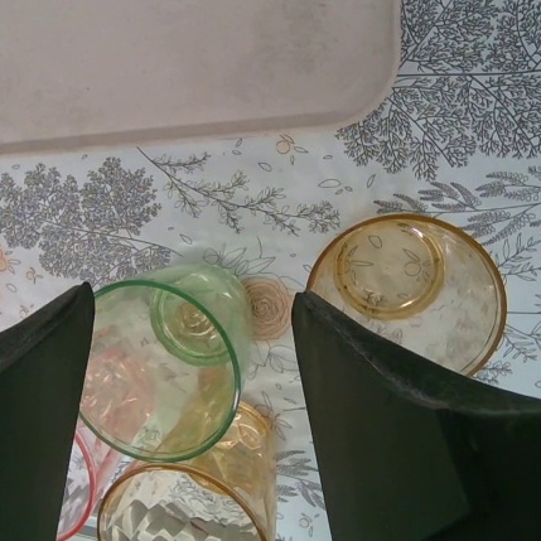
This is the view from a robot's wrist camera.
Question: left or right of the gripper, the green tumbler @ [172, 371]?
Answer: left

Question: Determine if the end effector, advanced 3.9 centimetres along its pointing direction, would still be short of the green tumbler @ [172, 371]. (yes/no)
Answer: yes

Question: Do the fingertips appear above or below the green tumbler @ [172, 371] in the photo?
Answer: above

